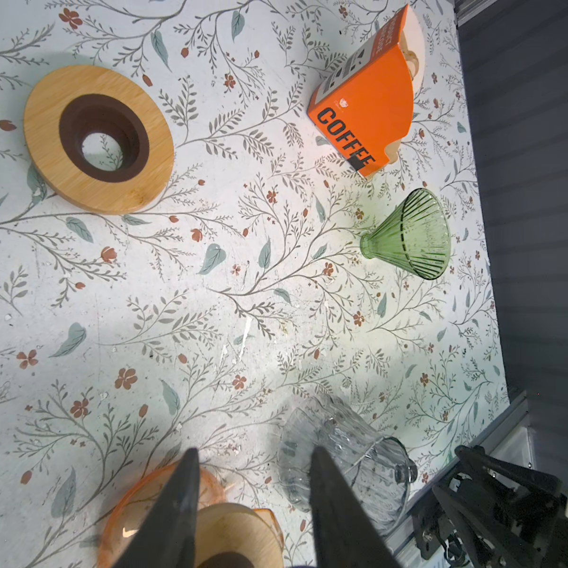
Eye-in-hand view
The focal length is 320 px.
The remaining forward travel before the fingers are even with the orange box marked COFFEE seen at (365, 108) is 12.4 inches.
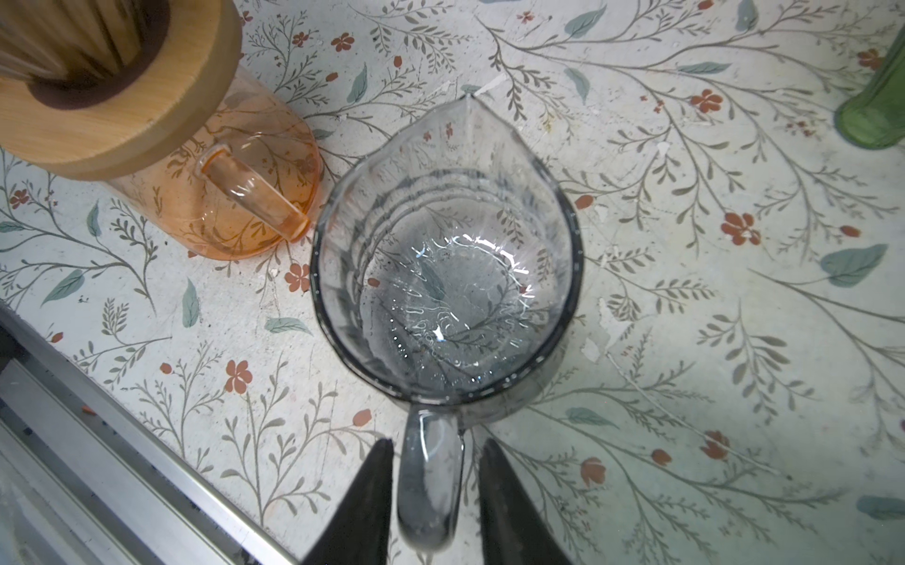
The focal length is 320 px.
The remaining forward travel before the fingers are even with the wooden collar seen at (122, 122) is 2.4 inches.
